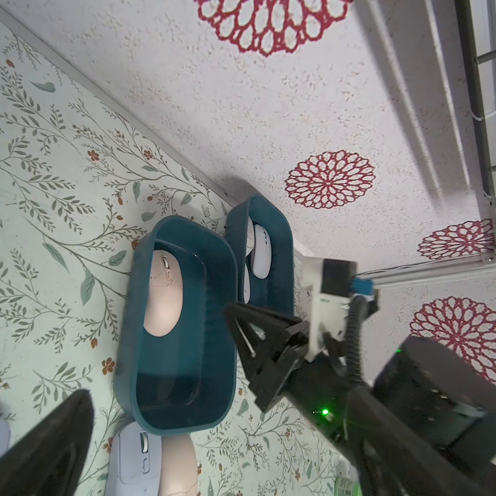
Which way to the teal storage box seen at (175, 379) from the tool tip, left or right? left
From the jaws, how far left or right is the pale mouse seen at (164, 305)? 7.6 centimeters to the left
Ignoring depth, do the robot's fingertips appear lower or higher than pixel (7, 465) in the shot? higher
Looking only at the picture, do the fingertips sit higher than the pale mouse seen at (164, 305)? no
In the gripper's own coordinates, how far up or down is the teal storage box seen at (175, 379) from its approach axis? 25.0 centimeters down
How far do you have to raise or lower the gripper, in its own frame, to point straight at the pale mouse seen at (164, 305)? 13.9 centimeters down
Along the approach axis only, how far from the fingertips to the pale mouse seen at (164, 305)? 22.5 centimeters
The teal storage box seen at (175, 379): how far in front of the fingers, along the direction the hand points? 21.0 centimeters
